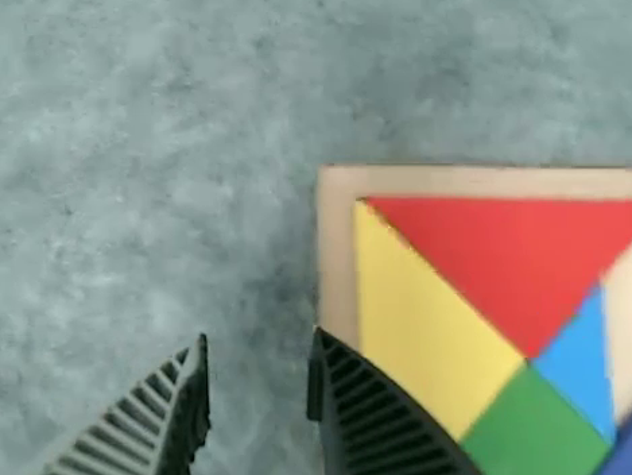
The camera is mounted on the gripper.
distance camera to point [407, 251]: 0.181 m.
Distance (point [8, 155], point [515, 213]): 0.152 m.
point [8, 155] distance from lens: 0.178 m.
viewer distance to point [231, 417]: 0.169 m.
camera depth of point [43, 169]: 0.178 m.
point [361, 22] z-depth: 0.206 m.
